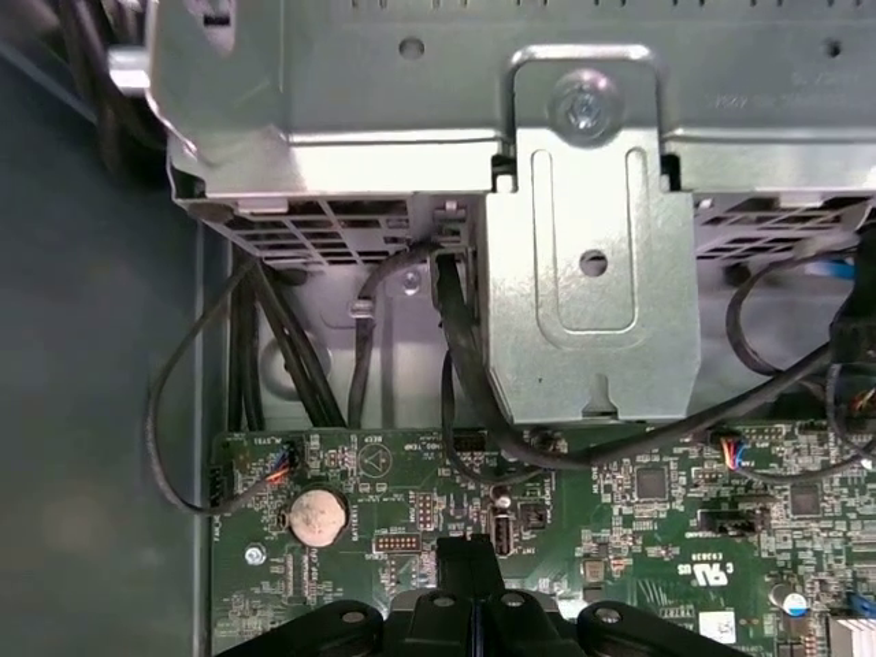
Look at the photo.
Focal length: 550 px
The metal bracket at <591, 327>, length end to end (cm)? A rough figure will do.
Approximately 9 cm.

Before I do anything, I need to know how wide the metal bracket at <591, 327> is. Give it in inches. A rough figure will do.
Maybe 2 in.

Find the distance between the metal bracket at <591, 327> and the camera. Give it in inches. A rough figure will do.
Depth: 5 in.

